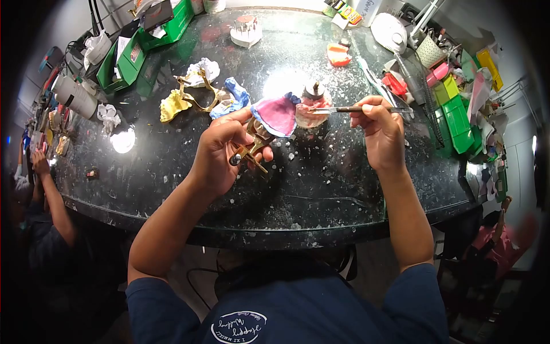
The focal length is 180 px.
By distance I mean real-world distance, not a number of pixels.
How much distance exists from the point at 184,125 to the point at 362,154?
1.082ft

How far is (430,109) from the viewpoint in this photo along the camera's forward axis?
1.131 ft

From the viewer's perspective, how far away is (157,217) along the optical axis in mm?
191

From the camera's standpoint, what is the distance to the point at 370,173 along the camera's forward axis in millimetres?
292

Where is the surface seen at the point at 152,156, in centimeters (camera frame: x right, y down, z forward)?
(-23.7, -2.2, 26.6)

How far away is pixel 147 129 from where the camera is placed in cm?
27.2

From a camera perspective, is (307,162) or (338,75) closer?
(307,162)

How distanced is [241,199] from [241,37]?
1.082 ft

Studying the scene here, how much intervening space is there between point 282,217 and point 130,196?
0.968ft

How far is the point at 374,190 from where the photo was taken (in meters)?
0.288

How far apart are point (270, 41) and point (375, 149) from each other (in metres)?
0.321

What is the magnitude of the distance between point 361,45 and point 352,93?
201 mm

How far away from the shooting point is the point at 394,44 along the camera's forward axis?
0.340 meters

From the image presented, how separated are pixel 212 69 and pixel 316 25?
31.1 cm

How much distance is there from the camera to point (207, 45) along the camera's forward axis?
31.4 centimetres

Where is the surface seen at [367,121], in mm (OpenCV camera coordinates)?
(146, -77, 259)

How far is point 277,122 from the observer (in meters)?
0.227

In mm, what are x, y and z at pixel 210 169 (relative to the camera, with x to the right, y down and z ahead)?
(-73, 2, 174)

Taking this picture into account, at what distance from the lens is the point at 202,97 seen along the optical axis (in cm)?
29.1
